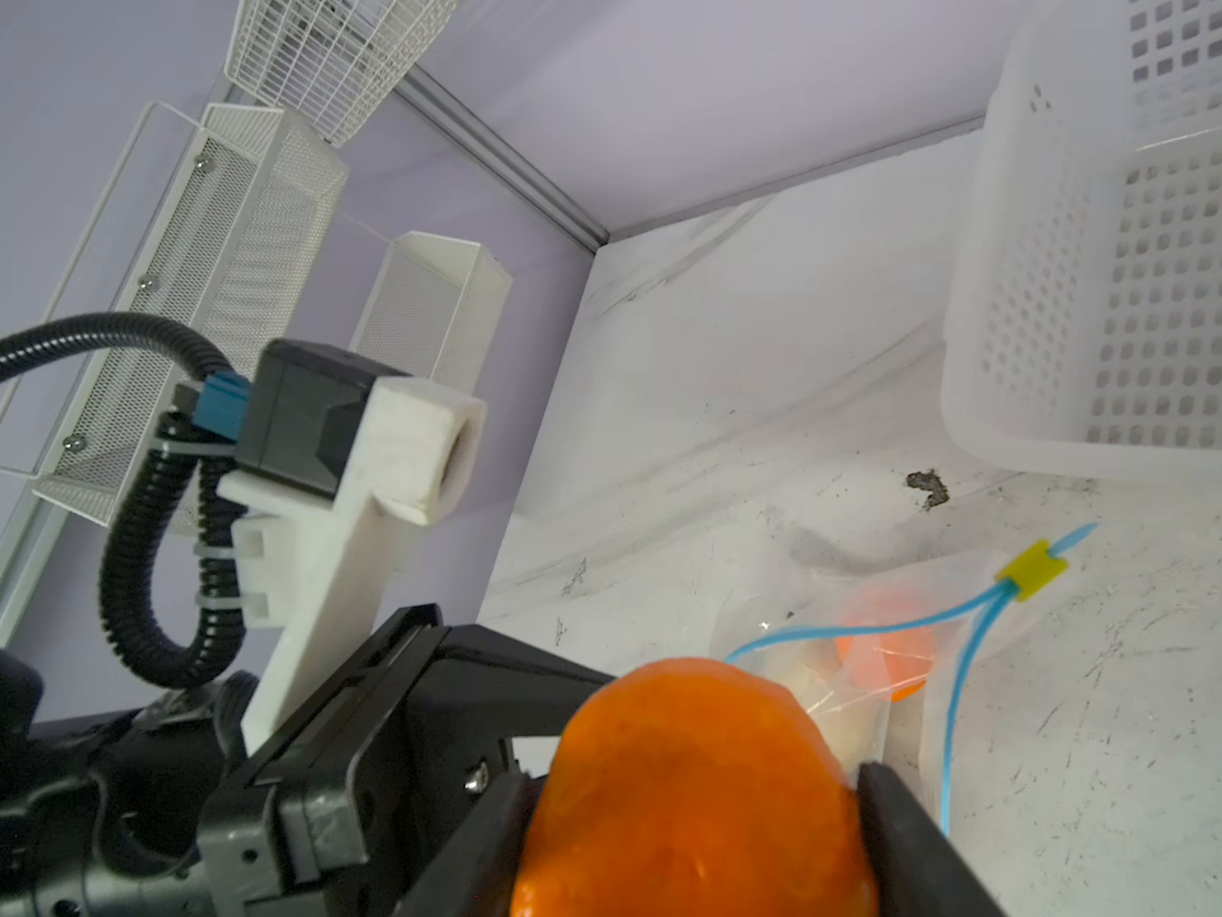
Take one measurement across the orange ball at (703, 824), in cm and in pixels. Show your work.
True span: about 4.7 cm
Edges: (531, 824), (859, 824)
Span in pixels = 859 - 531 = 328 px
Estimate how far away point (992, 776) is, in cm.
30.6
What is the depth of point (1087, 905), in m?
0.27
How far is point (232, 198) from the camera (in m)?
0.53
